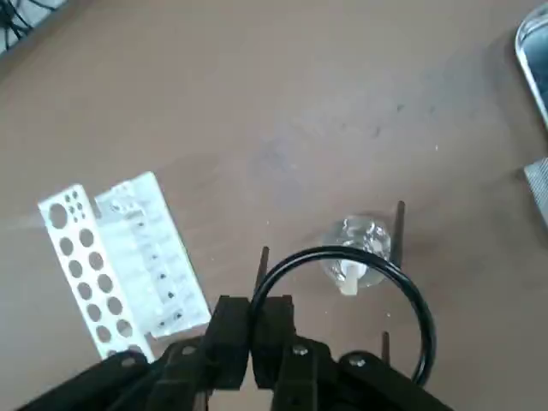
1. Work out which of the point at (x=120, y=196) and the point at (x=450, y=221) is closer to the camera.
point at (x=450, y=221)
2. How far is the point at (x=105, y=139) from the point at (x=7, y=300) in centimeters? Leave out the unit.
35.3
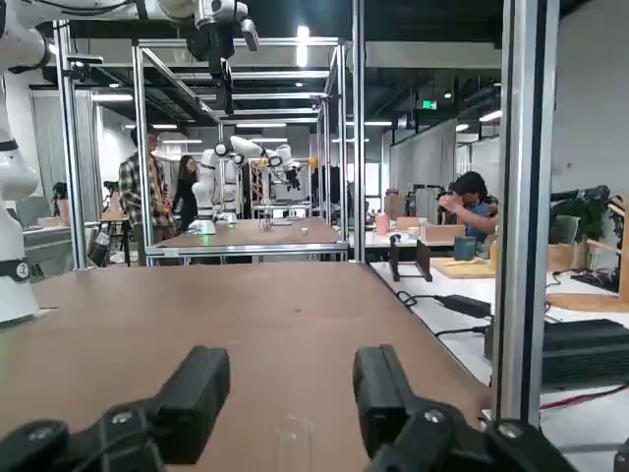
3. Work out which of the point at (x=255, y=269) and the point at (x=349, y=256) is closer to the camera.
point at (x=255, y=269)
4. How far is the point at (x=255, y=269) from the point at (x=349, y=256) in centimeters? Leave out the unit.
95.2
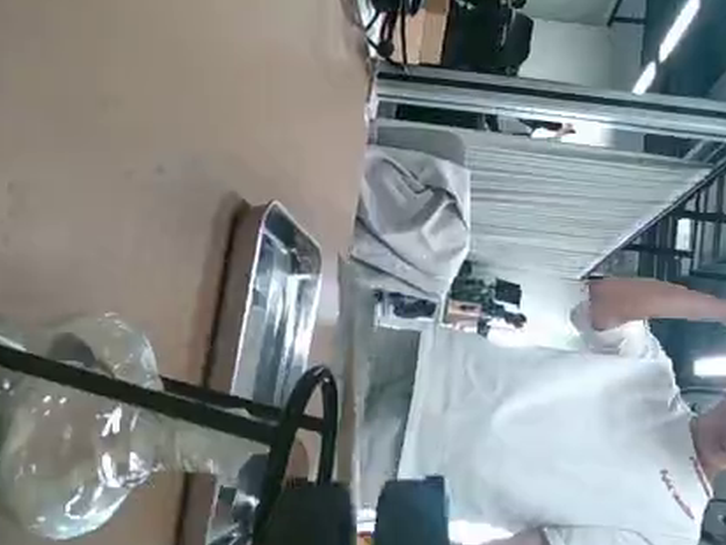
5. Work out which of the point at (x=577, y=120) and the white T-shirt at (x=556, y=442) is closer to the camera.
point at (x=577, y=120)
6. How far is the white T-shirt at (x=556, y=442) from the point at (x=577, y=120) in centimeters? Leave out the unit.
63.3
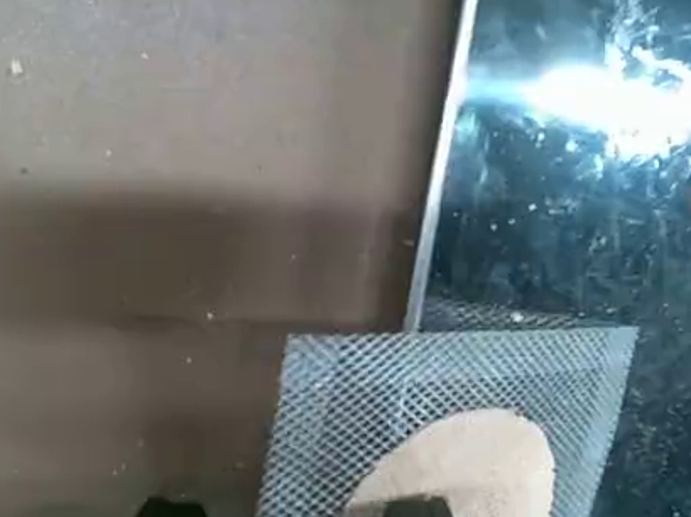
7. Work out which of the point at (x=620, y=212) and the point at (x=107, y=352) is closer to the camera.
point at (x=107, y=352)
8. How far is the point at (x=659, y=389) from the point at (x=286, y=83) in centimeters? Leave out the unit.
15.2
